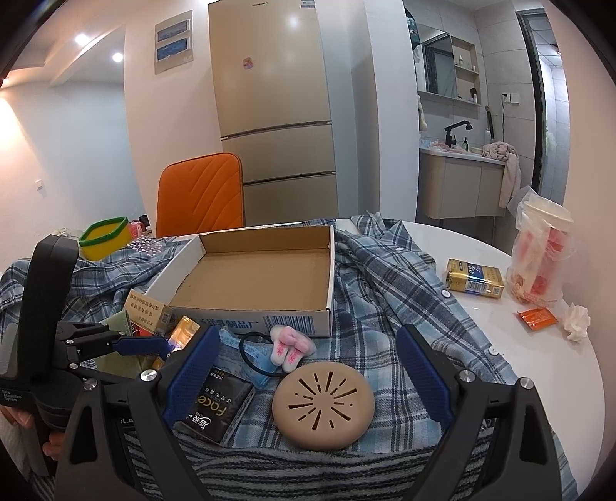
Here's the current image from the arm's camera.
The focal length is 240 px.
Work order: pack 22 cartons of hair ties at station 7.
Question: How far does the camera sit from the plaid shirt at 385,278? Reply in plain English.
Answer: 27.5 centimeters or so.

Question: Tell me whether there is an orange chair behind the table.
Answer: Yes, there is.

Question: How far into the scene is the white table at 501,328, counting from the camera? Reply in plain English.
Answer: 20.5 centimeters, roughly.

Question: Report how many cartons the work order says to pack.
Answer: 22 cartons

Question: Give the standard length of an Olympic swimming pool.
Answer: 50 metres

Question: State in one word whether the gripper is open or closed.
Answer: Open

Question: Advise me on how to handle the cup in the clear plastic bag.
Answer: Keep it upright and grip it gently.

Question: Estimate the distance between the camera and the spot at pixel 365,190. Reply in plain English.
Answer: 147.3 centimeters, roughly.

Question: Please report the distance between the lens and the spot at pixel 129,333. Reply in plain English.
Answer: About 18.0 centimeters from the camera.

